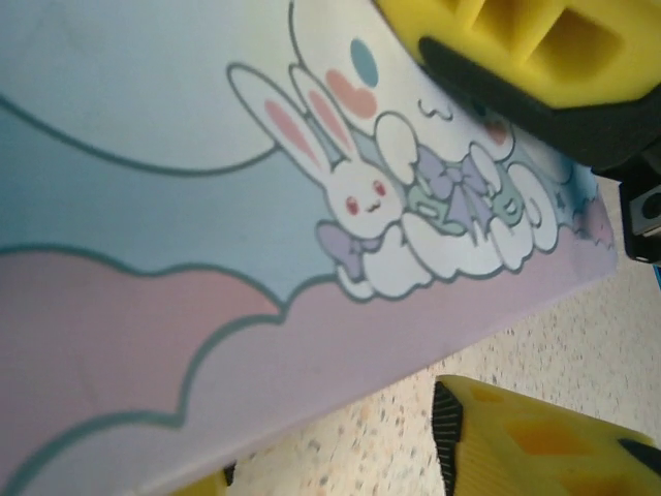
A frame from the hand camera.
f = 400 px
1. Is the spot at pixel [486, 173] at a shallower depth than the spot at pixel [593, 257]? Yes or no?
yes
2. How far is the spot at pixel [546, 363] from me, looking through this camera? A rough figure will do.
232 mm
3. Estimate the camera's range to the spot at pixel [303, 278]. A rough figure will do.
46 mm
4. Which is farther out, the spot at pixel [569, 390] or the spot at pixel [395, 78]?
the spot at pixel [569, 390]
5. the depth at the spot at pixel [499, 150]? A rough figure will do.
80 mm
